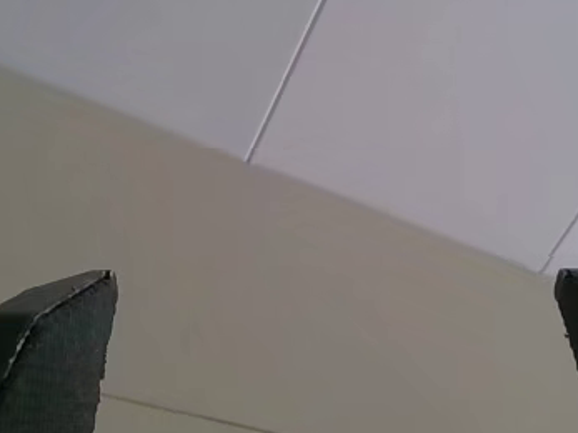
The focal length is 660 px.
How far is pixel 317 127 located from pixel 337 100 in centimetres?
3.6

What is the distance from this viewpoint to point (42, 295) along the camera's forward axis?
3.46 inches

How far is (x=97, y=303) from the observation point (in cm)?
9.8

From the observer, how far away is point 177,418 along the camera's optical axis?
290mm

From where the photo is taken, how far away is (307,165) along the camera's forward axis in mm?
741

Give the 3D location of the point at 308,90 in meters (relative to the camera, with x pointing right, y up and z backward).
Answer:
(0.021, 0.134, -0.706)

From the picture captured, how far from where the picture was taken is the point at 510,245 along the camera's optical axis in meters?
0.83

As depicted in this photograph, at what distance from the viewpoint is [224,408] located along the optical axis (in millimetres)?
313

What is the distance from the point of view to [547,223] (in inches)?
32.40

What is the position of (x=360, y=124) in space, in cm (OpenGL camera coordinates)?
(7.9, 10.2, -73.1)

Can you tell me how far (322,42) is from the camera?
0.69 metres

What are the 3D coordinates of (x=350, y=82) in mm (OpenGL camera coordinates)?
(66, 144, -709)

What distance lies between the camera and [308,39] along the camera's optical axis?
2.239 ft
